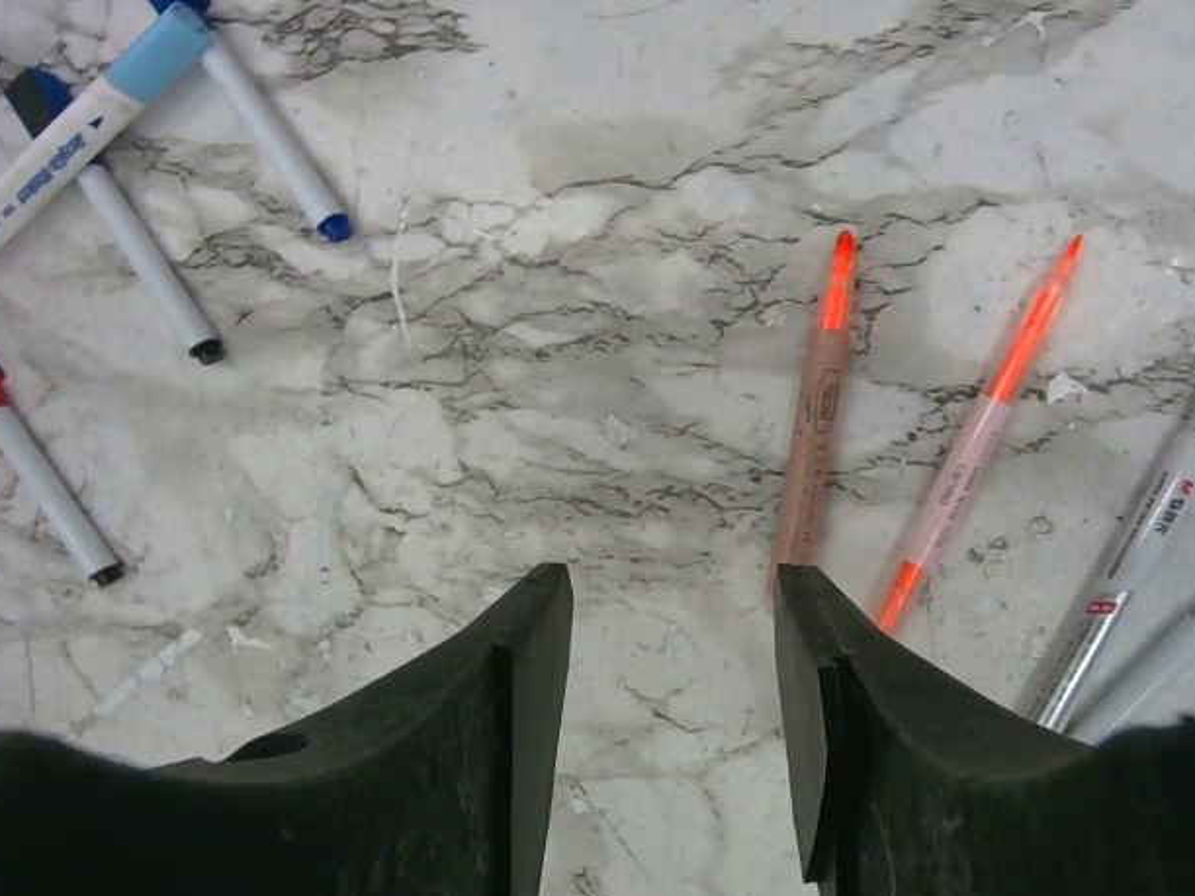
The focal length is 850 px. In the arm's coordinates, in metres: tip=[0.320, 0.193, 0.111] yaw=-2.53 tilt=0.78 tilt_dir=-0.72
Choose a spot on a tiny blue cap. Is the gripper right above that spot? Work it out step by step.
Tiny blue cap: pixel (337, 225)
Where the gripper would land: (765, 497)
Error right in the image ≈ -0.128 m
Error up in the image ≈ 0.080 m
Image right, in the arm's axes = (cos(yaw), sin(yaw)) = (cos(-2.53), sin(-2.53)) = (-0.819, -0.574)
Image up, in the arm's axes = (-sin(yaw), cos(yaw)) = (0.574, -0.819)
Move = error right × image right + error up × image up = -0.128 × (-0.819, -0.574) + 0.080 × (0.574, -0.819) = (0.151, 0.008) m
Target = tip + move = (0.320, 0.193) + (0.151, 0.008) = (0.471, 0.201) m
Length of the move = √(0.151² + 0.008²) = 0.151 m
Lined up (within 0.02 m)? 0.151 ≥ 0.02, so no
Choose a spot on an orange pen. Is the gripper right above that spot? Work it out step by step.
Orange pen: pixel (986, 419)
Where the gripper would land: (765, 497)
Error right in the image ≈ 0.059 m
Error up in the image ≈ 0.023 m
Image right, in the arm's axes = (cos(yaw), sin(yaw)) = (cos(-2.53), sin(-2.53)) = (-0.819, -0.574)
Image up, in the arm's axes = (-sin(yaw), cos(yaw)) = (0.574, -0.819)
Move = error right × image right + error up × image up = 0.059 × (-0.819, -0.574) + 0.023 × (0.574, -0.819) = (-0.035, -0.053) m
Target = tip + move = (0.320, 0.193) + (-0.035, -0.053) = (0.285, 0.140) m
Length of the move = √((-0.035)² + (-0.053)²) = 0.064 m
Lined up (within 0.02 m)? 0.064 ≥ 0.02, so no
